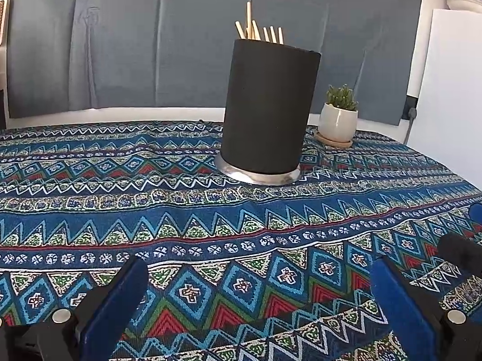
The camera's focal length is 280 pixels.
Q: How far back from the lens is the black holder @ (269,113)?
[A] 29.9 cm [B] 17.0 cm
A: A
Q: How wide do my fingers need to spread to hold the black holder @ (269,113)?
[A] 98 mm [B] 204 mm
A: A
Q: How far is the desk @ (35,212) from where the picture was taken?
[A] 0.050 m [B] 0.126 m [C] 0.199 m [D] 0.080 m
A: C
